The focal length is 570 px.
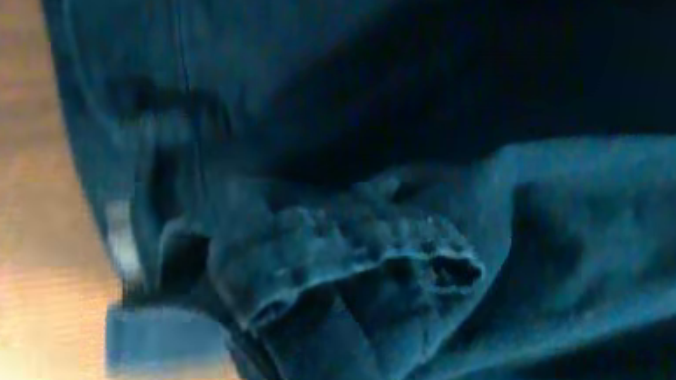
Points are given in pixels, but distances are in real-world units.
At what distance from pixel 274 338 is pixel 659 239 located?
19.6cm

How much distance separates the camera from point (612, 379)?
0.223 m

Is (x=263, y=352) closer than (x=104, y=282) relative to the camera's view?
Yes

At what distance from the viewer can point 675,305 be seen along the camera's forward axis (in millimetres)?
225

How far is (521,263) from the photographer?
215 mm

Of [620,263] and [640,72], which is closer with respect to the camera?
[620,263]

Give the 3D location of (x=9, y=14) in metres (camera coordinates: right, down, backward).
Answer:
(-0.125, -0.066, -0.223)

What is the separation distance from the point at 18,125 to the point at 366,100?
5.50 inches

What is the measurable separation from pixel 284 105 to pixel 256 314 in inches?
6.61

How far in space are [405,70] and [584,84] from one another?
82 mm

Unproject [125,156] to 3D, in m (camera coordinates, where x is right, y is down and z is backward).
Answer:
(-0.085, -0.013, -0.233)

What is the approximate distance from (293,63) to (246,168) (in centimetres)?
4.9

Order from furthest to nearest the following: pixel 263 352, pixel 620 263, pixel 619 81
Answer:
pixel 619 81 → pixel 620 263 → pixel 263 352

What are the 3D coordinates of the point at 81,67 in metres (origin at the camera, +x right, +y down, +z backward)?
(-0.100, -0.048, -0.229)

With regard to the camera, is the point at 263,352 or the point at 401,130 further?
the point at 401,130

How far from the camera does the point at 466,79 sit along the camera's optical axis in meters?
0.253

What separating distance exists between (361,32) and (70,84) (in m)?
0.119

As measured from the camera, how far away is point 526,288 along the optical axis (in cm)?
21.2

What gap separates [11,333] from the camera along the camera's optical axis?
9.16 inches

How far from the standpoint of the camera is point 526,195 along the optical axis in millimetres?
221

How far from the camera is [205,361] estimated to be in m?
0.249

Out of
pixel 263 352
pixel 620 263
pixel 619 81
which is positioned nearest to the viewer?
pixel 263 352

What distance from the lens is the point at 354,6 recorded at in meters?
0.243
